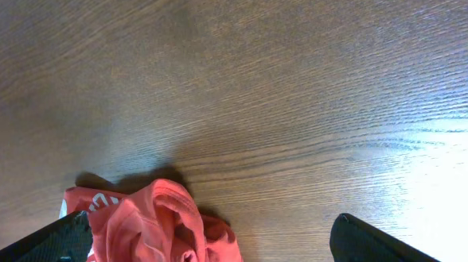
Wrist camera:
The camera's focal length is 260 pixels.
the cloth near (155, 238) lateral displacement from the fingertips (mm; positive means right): -54
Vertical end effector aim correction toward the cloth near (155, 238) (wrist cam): down
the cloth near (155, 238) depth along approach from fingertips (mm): 109
